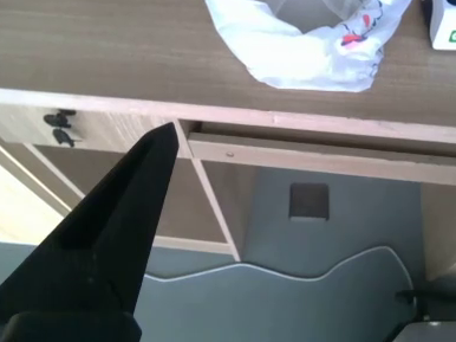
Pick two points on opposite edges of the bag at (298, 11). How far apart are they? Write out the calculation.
Real size ~ 22.4 cm
Endpoints: (208, 11), (404, 11)
Size in pixels = 404 - 208 = 196 px
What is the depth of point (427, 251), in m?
1.04
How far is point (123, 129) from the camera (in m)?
0.52
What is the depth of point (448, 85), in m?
0.45
